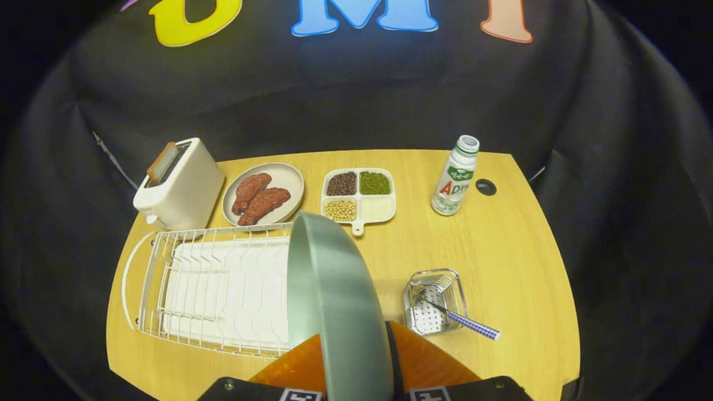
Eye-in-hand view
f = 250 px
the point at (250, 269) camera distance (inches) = 17
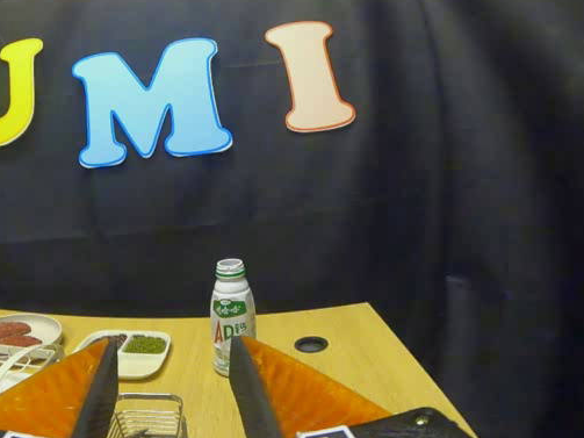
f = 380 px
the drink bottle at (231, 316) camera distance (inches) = 19
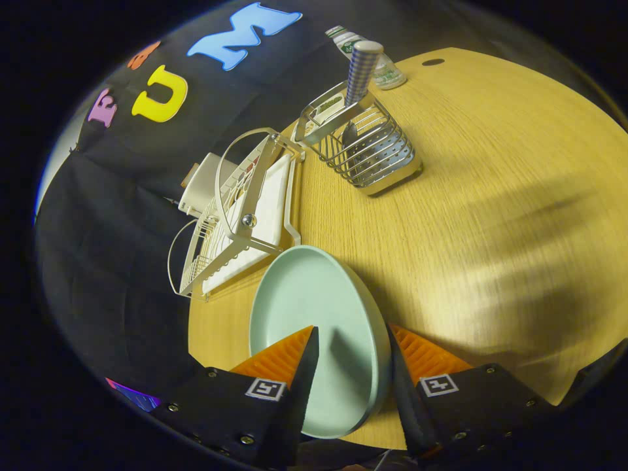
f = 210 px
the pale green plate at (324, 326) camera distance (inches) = 7
